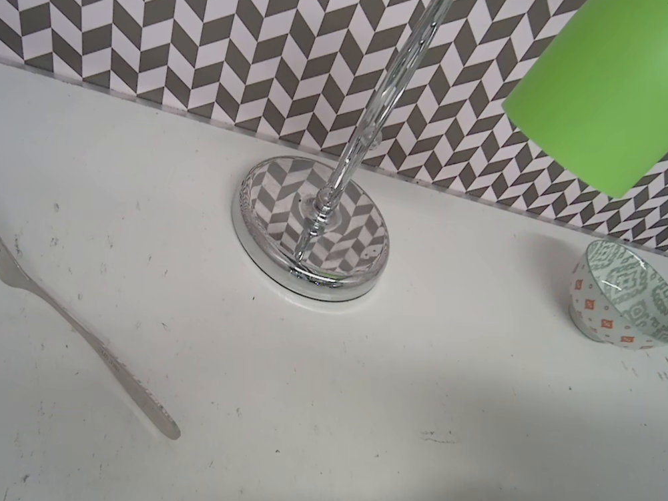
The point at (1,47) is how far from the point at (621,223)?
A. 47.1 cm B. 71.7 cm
B
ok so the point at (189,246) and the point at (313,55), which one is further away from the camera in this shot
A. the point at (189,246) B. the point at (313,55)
B
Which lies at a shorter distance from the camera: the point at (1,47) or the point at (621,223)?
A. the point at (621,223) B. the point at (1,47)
B
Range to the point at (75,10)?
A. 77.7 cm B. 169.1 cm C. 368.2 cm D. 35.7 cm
D
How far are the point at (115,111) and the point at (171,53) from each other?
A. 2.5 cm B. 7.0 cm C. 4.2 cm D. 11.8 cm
B
